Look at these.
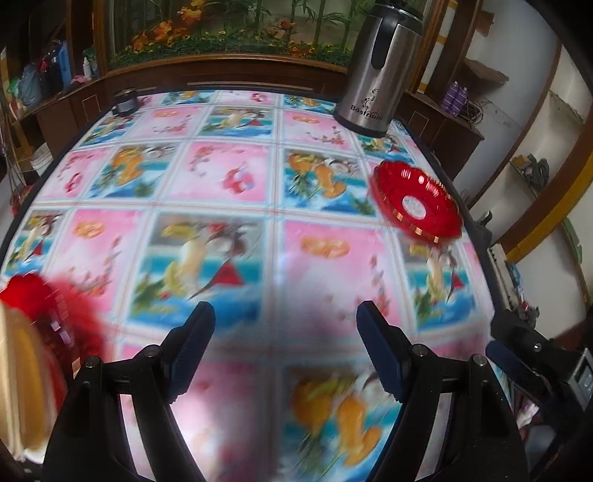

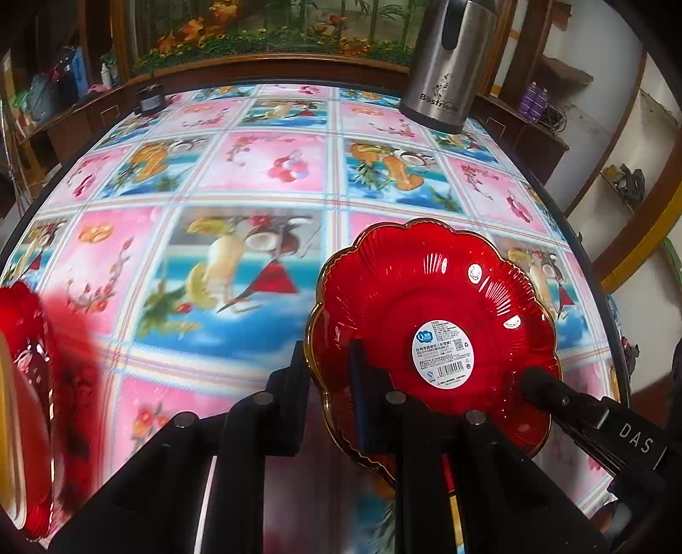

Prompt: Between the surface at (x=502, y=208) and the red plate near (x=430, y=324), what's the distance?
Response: ~22.1 cm

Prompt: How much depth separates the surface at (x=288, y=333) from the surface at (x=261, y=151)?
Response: ~11.1 cm

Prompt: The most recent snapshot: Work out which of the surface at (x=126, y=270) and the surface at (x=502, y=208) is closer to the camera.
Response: the surface at (x=126, y=270)

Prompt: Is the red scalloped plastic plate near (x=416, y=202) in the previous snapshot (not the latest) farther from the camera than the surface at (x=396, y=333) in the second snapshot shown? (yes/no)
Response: yes

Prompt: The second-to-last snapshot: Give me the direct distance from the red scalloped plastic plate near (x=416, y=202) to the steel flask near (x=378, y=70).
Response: ~25.3 cm

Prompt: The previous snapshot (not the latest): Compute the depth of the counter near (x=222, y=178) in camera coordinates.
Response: ~28.1 cm

